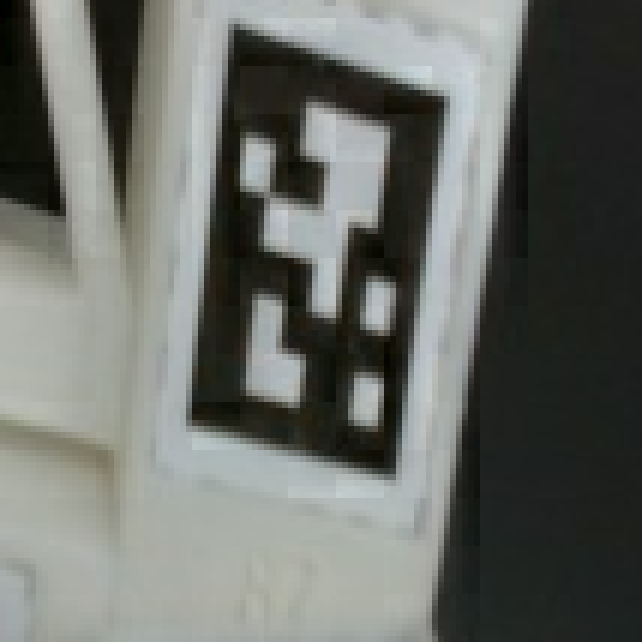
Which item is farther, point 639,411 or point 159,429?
point 639,411

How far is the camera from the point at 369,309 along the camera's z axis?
0.087 m

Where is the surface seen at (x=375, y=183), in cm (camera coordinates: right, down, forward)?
(0.5, -0.7, 8.5)

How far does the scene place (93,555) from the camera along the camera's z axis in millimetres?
82

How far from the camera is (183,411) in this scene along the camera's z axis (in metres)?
0.083

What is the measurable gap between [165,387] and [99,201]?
0.013 m

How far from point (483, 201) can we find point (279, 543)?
0.083ft

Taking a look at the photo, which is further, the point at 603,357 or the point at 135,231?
the point at 603,357

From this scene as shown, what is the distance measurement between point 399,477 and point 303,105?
2.2cm

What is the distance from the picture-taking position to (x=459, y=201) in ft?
0.288

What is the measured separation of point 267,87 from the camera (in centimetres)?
8.2

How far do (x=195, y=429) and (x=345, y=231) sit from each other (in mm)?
17

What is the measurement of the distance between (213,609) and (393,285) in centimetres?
2.3

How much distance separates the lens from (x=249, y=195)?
8.2 cm

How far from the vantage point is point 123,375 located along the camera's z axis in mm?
88

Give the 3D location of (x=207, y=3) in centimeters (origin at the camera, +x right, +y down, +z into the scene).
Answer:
(-1.0, -1.5, 8.0)

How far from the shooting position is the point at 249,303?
8.3cm

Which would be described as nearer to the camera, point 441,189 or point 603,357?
point 441,189

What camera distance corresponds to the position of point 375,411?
8.8 centimetres

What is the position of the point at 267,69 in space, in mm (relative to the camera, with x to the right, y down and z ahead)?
(-5, -12, 82)
